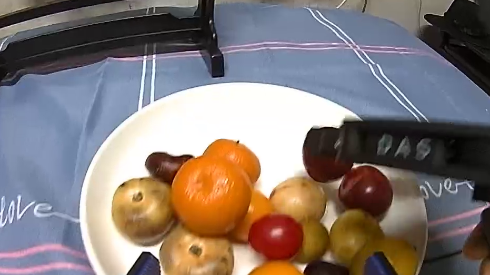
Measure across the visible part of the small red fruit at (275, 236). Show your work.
Physical size: about 3.3 cm
Endpoints: (248, 236), (303, 236)
Apparent size = 303 - 248 = 55 px
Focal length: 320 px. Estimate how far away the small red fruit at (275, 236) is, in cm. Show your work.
Distance from the camera = focal length * physical size / apparent size = 320 * 3.3 / 55 = 19.2 cm
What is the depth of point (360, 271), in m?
0.166
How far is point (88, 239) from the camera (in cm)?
17.6
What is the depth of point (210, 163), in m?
0.178
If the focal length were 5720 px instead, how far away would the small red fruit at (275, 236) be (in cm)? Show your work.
Distance from the camera = focal length * physical size / apparent size = 5720 * 3.3 / 55 = 343.2 cm
